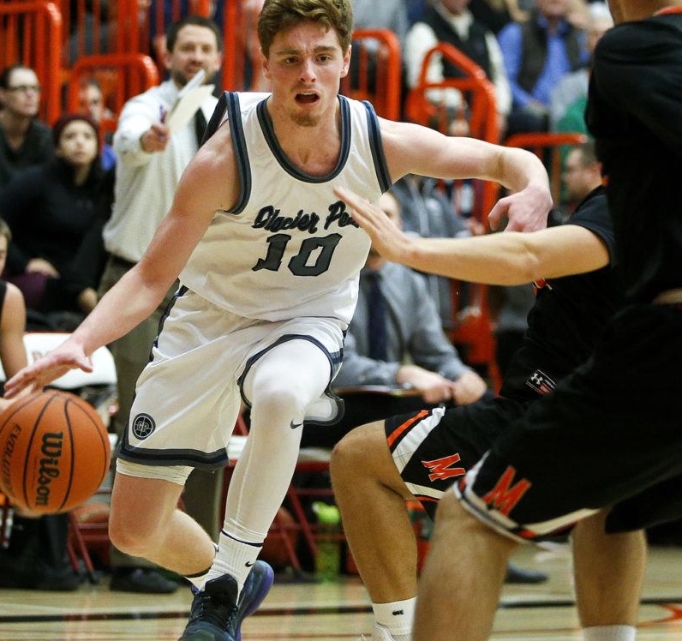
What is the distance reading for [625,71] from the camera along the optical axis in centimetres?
559

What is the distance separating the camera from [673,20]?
575 centimetres

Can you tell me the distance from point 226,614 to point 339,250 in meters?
1.35

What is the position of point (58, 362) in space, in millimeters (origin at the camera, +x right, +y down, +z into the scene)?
(-755, 111, 7604)

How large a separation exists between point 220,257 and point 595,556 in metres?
2.42

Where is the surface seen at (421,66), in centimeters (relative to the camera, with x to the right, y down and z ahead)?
(61, -193, 2157)

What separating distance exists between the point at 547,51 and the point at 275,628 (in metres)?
13.9

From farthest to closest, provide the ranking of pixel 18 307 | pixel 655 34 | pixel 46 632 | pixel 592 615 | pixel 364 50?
pixel 364 50 > pixel 18 307 > pixel 46 632 > pixel 592 615 > pixel 655 34

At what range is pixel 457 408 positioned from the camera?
8.41 meters

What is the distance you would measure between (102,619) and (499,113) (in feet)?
38.8

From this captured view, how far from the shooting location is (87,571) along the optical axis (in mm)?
14814

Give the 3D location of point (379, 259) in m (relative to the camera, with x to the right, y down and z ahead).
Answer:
(0.22, -0.35, 16.39)

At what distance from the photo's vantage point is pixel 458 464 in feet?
26.8

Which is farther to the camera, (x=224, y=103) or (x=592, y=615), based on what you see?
(x=224, y=103)

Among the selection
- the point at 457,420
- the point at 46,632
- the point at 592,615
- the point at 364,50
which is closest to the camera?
the point at 592,615

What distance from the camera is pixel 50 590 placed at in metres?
14.1

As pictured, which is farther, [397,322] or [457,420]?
[397,322]

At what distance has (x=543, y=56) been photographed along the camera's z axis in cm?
2516

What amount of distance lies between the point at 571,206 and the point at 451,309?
55.0 inches

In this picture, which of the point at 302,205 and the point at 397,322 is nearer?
the point at 302,205

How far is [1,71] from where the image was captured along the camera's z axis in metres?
19.9

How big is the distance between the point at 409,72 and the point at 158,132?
34.4 ft

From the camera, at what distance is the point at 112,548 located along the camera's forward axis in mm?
14423
